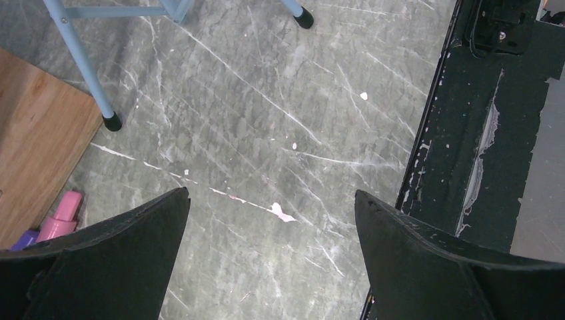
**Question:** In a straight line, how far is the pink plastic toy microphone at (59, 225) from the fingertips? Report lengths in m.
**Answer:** 0.342 m

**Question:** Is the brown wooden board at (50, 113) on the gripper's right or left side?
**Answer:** left

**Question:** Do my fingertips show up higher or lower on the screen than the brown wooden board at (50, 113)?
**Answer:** lower

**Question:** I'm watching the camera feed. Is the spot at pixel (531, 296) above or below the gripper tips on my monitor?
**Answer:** below

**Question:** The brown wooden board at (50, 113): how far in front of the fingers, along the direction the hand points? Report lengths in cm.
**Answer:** 22.1 cm

